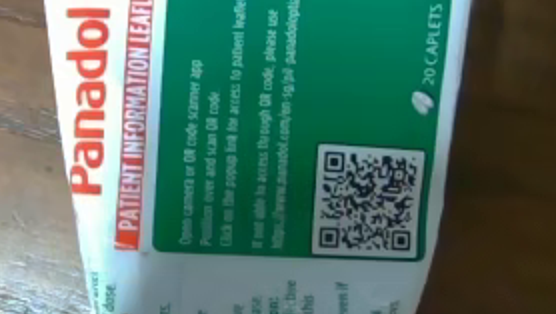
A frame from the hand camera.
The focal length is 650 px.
The spot at (157, 241) is at a depth of 76 millimeters.
The depth of the spot at (469, 253) is 110 millimeters.
From where the picture was taken, the spot at (1, 153) is about 107 millimeters away.
Of the spot at (129, 279) and the spot at (35, 95), the more remote from the camera is the spot at (35, 95).
Relative to the camera, the spot at (251, 193) sits at a depth of 77 millimeters.
The spot at (251, 193) and the spot at (129, 279) sit about 18 millimeters from each other.
